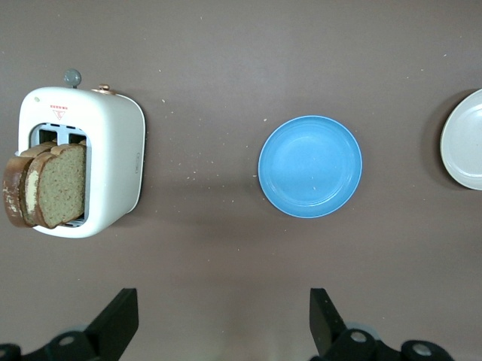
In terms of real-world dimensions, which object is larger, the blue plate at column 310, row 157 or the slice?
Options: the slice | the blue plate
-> the blue plate
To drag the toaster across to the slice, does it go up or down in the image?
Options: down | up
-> down
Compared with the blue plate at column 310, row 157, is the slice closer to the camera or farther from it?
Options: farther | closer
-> closer
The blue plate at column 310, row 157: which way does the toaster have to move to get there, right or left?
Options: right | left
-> right
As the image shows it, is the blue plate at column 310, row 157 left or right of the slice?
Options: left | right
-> right
